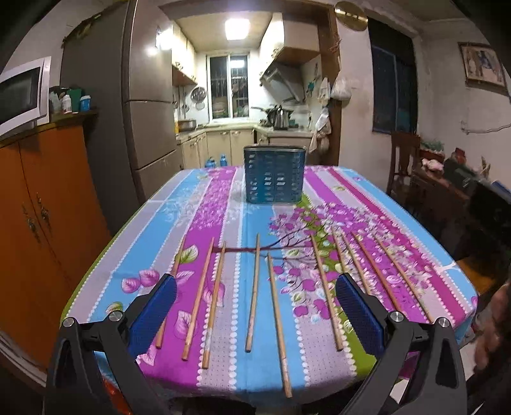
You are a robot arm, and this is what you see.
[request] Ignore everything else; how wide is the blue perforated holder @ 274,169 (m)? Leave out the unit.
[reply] 0.143
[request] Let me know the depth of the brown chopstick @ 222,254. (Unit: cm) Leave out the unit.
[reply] 33.8
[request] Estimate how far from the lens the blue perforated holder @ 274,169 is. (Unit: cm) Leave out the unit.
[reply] 45.8
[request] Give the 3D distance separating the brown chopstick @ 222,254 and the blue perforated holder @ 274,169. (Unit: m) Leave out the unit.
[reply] 0.238
